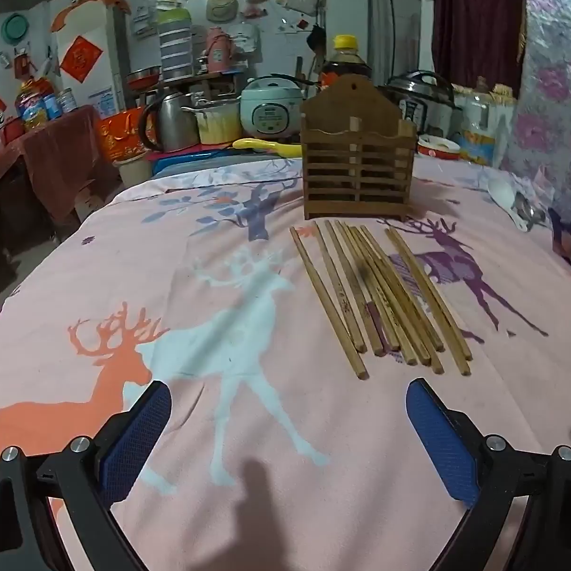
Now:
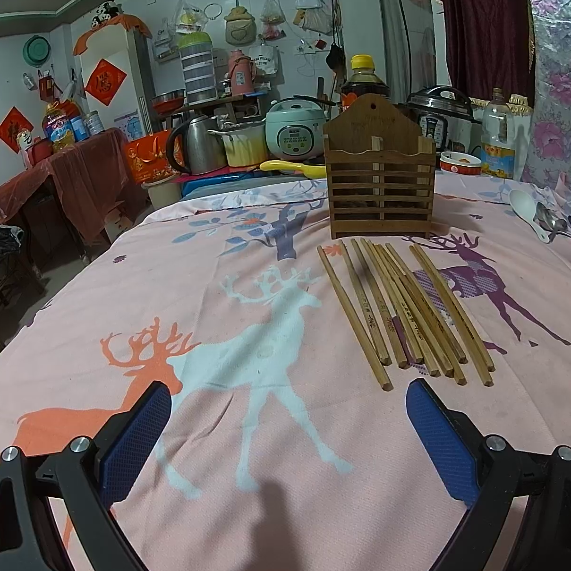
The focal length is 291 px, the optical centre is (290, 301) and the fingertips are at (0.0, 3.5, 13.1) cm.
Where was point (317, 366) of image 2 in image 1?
[290, 352]
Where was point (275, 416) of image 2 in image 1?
[247, 407]
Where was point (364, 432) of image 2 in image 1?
[340, 423]
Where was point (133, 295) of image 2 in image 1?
[102, 278]
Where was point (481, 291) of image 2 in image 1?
[457, 278]
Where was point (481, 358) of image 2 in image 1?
[459, 347]
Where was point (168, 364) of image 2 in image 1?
[137, 352]
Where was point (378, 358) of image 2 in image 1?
[353, 345]
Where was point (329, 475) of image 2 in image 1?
[306, 468]
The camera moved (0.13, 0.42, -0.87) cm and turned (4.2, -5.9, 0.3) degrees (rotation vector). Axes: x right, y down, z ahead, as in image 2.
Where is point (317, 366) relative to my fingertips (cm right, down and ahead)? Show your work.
In image 1: (290, 352)
Lens distortion: too large to triangulate
Estimated depth ≈ 20.4 cm
Right of the camera = (x − centre x) × depth / focal length = (317 − 290) × 20.4 / 291 = 1.9 cm
Down from the camera = (y − centre y) × depth / focal length = (366 − 301) × 20.4 / 291 = 4.6 cm
Offset = (right, down, depth) − fingertips = (1.9, 4.6, 20.4) − (0.0, 3.5, 13.1) = (1.9, 1.1, 7.3) cm
Between the fingers? no
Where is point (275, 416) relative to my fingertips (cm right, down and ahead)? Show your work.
In image 1: (247, 407)
Lens distortion: too large to triangulate
Estimated depth ≈ 17.2 cm
Right of the camera ≈ -1.0 cm
Down from the camera ≈ 7.2 cm
Offset = (right, down, depth) − fingertips = (-1.0, 7.2, 17.2) − (0.0, 3.5, 13.1) = (-1.0, 3.7, 4.1) cm
Between the fingers? no
